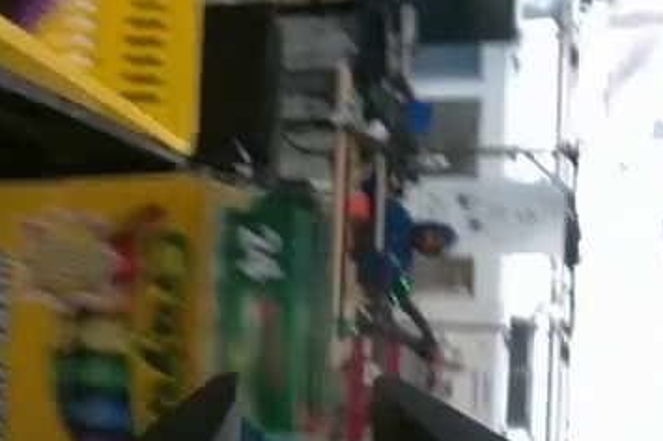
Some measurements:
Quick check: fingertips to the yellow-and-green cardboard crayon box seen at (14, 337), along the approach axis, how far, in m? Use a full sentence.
Counting only the direction the gripper points, the yellow-and-green cardboard crayon box seen at (14, 337) is ahead of the jaw tips by 0.025 m.
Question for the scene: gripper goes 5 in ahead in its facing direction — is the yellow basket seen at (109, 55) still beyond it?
yes
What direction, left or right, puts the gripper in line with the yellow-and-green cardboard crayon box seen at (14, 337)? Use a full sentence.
In the photo, the yellow-and-green cardboard crayon box seen at (14, 337) is found to the left of the gripper.
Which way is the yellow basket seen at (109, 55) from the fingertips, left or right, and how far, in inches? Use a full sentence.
Seen from the wrist camera, the yellow basket seen at (109, 55) is offset from the fingertips by 2.7 in to the left.
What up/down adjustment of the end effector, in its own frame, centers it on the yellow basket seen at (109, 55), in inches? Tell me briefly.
Go 2.4 in up.
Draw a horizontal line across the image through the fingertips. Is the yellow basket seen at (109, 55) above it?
Yes.
